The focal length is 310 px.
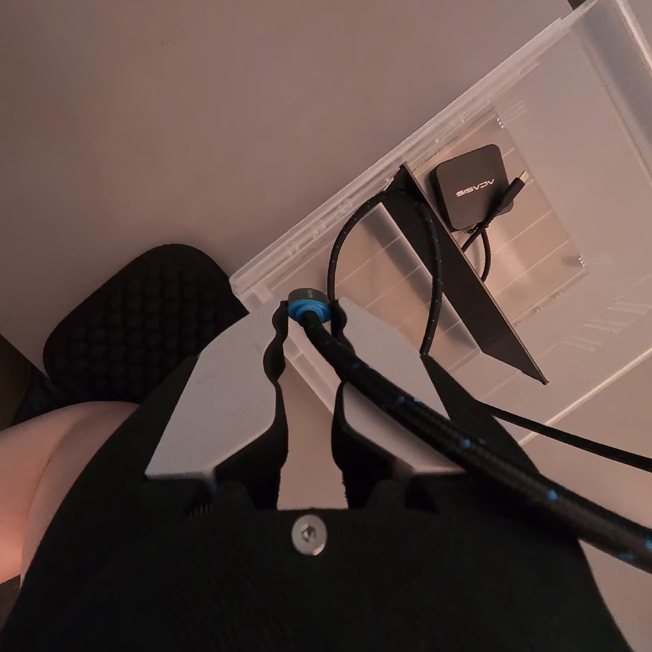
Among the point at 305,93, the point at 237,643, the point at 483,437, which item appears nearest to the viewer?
the point at 237,643

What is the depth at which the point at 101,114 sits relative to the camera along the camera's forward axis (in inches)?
9.78

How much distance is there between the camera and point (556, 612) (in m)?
0.044

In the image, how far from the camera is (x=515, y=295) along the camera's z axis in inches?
12.24

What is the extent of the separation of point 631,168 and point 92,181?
42.6 cm

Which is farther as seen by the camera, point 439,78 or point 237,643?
point 439,78

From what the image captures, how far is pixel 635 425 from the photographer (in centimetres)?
35.3

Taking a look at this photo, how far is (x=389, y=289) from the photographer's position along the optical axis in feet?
0.979

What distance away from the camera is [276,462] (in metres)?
0.074

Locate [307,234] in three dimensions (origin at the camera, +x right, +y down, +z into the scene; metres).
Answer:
(-0.013, -0.061, 0.201)

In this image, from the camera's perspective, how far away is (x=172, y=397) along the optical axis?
0.080 meters

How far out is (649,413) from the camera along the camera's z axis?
35.2 centimetres

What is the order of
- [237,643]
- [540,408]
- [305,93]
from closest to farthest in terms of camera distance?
[237,643] < [540,408] < [305,93]

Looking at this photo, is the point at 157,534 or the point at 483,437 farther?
the point at 483,437

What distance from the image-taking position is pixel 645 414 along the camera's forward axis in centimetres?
35.2

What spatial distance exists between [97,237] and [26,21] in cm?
17.2

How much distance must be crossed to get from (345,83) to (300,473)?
1.223 ft

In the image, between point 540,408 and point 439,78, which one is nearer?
point 540,408

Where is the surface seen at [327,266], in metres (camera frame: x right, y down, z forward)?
(0.000, -0.057, 0.288)

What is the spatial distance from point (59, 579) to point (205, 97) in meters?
0.320

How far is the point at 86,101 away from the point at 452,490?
1.201ft

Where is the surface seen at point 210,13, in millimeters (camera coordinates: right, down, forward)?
(-96, -258, 244)

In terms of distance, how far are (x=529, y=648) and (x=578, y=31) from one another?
311mm
